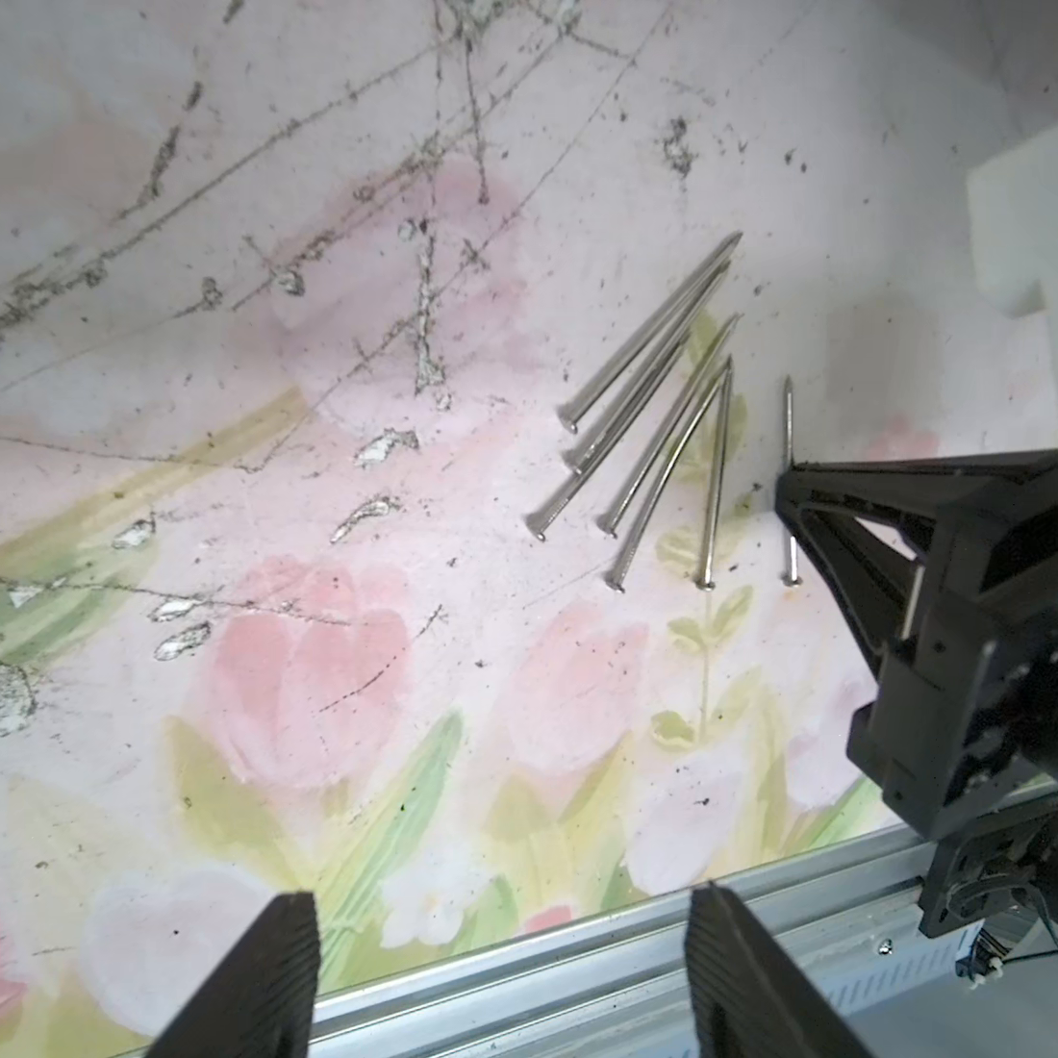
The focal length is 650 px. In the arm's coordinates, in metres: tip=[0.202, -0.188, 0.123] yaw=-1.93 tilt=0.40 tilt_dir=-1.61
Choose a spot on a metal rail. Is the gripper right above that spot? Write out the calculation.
Metal rail: pixel (590, 988)
Spot straight below the gripper: (362, 620)
Error right in the picture ≈ 0.089 m
Error up in the picture ≈ -0.188 m
Picture right, in the arm's axes = (cos(yaw), sin(yaw)) = (cos(-1.93), sin(-1.93)) = (-0.352, -0.936)
Picture up, in the arm's axes = (-sin(yaw), cos(yaw)) = (0.936, -0.352)
Move = error right * picture right + error up * picture up = 0.089 * (-0.352, -0.936) + (-0.188) * (0.936, -0.352) = (-0.207, -0.017) m
Goal = tip + move = (0.202, -0.188) + (-0.207, -0.017) = (-0.005, -0.205) m
Length of the move = sqrt((-0.207)^2 + (-0.017)^2) = 0.208 m
Lined up (within 0.02 m)? 0.208 >= 0.02, so no
